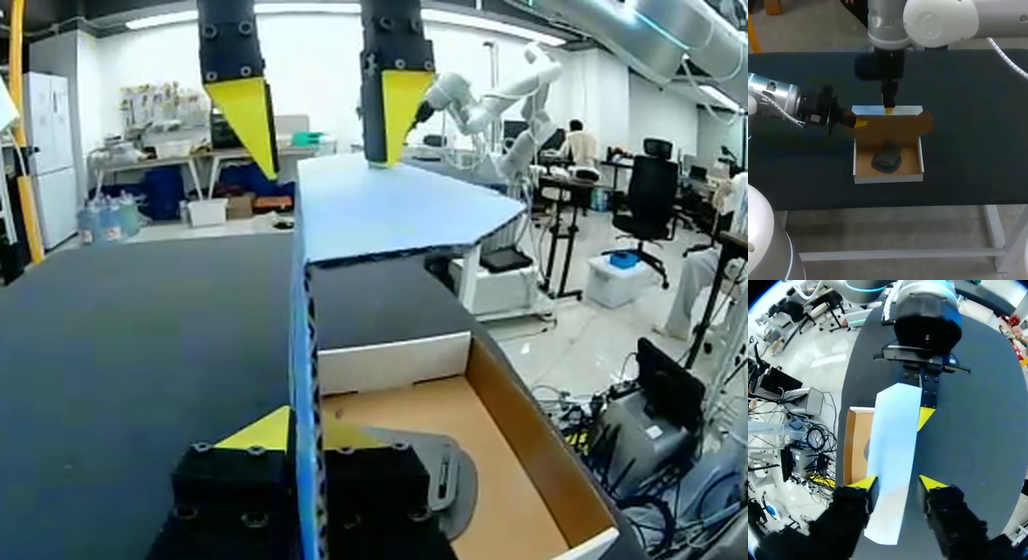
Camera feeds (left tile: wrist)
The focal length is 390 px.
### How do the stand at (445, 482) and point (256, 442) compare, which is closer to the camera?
Closer: point (256, 442)

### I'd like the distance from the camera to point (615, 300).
I'd estimate 215.1 cm.

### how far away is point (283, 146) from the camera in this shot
Maybe 425.2 cm.

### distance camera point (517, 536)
Point (517, 536) sits about 16.6 cm away.

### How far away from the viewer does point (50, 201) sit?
The camera is 290.9 cm from point (50, 201).

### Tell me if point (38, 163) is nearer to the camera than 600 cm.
yes

